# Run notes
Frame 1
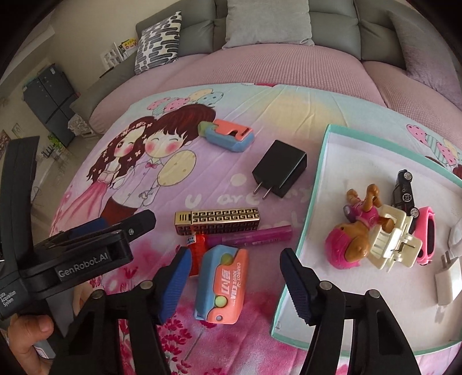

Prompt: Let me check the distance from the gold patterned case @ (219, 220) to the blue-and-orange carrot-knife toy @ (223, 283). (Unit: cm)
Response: 5.5 cm.

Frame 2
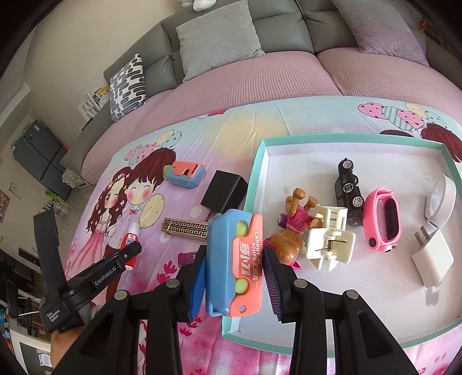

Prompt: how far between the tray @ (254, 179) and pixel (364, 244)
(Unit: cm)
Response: 14.1 cm.

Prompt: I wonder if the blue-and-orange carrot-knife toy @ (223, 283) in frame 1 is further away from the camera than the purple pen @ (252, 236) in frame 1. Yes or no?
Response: No.

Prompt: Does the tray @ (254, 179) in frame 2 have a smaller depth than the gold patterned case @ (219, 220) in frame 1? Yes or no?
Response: No.

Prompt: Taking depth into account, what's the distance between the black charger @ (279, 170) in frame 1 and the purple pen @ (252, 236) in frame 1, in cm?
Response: 7.3 cm.

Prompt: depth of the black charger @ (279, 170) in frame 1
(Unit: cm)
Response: 17.6 cm.

